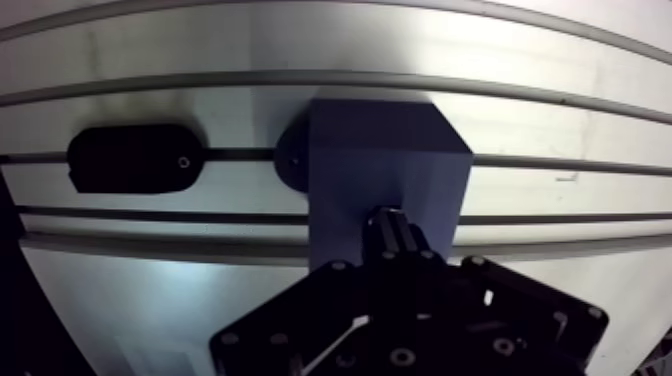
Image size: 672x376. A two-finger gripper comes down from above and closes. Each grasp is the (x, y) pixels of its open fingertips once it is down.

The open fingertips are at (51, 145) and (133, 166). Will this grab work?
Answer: No

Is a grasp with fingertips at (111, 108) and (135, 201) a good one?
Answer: Yes

